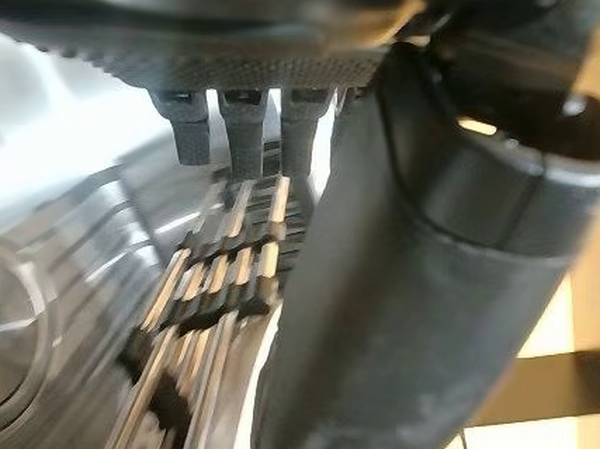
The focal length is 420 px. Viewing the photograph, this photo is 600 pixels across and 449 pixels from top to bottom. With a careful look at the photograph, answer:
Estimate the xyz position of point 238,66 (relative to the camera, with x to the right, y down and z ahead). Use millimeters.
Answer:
(-12, -29, 77)

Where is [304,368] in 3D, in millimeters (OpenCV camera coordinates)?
(1, 27, 81)

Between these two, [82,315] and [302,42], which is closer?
[302,42]

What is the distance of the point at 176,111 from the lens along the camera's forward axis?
0.118 meters

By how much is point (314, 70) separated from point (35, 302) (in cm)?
36.0

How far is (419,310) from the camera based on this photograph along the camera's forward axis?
64 mm

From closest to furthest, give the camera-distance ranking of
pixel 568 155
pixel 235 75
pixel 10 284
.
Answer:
pixel 568 155 → pixel 235 75 → pixel 10 284

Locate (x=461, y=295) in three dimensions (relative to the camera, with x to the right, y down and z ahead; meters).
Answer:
(0.022, 0.010, 0.061)

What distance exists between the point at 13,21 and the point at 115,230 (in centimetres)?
40.9

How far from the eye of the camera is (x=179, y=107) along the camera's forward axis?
0.383 ft

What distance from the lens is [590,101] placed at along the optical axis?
0.062 m

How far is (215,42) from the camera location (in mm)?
65

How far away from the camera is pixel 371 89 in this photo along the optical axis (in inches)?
2.52

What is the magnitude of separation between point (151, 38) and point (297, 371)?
0.064 meters

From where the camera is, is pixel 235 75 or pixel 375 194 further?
pixel 235 75

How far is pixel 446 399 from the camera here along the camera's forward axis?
0.075m

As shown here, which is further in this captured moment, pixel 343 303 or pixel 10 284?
pixel 10 284

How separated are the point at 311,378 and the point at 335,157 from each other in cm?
4.1

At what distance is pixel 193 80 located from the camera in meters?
0.086

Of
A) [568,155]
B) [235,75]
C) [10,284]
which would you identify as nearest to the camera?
[568,155]

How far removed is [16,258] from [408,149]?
0.371m

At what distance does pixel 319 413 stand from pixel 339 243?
0.035 m

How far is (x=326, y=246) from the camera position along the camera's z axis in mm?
72
